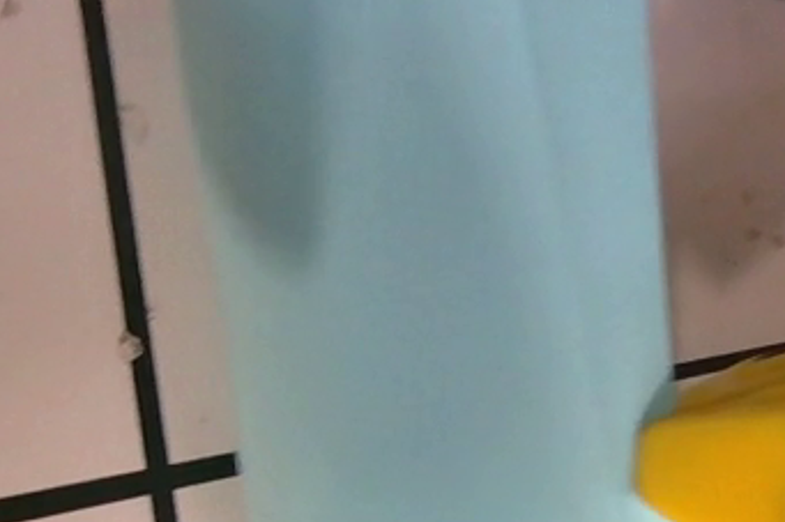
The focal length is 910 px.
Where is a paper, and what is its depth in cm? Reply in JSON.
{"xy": [420, 83], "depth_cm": 14.7}
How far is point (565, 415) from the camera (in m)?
0.17
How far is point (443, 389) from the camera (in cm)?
15.3
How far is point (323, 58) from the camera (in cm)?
14.0
